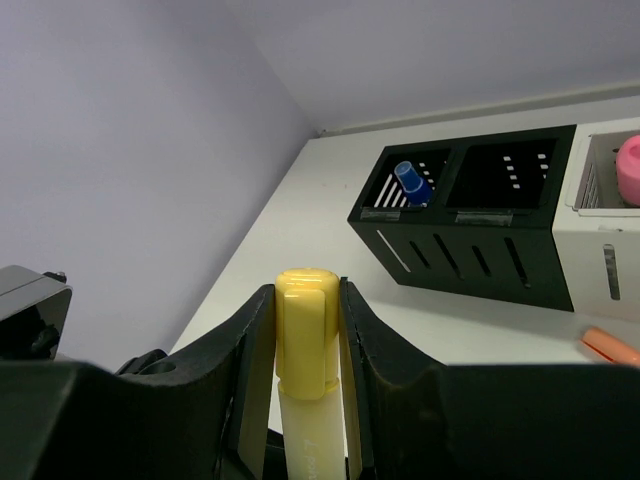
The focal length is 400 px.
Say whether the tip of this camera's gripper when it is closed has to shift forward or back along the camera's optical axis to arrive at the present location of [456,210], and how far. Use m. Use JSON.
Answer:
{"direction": "forward", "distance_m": 0.178}

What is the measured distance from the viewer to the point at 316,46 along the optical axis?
0.690 meters

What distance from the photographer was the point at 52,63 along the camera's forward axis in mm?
526

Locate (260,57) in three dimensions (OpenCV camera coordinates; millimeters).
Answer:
(-119, -358, 759)

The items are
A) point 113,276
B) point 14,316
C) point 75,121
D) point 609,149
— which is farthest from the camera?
point 113,276

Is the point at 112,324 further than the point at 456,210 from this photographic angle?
Yes

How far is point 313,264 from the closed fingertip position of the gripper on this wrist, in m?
0.444

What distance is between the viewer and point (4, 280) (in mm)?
137

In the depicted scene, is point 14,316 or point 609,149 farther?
point 609,149

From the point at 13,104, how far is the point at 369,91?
1.767 ft

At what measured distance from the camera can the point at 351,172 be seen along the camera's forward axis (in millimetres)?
686

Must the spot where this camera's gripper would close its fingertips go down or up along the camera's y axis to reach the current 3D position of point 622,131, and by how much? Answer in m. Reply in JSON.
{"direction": "up", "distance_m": 0.101}

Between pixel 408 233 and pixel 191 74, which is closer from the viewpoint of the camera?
pixel 408 233

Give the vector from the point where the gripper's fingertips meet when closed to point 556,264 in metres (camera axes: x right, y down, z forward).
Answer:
(0.187, -0.002, 0.154)

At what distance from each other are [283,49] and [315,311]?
0.711 m

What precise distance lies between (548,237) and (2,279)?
0.311 meters

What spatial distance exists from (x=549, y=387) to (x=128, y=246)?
2.197ft

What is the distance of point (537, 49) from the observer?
0.518 metres

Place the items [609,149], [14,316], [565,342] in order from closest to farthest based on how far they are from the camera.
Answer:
[14,316] → [609,149] → [565,342]

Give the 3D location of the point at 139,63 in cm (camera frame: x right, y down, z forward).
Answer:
(-28.2, -27.7, 60.4)

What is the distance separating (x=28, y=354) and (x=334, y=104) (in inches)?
28.72

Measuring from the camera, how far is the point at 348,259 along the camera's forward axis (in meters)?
0.558

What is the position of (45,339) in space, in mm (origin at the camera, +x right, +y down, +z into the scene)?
(-109, 38, 154)

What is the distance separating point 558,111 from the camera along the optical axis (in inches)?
20.24

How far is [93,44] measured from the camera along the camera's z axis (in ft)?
1.830

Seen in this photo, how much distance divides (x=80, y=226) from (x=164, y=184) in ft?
0.467

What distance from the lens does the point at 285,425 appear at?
0.505 ft
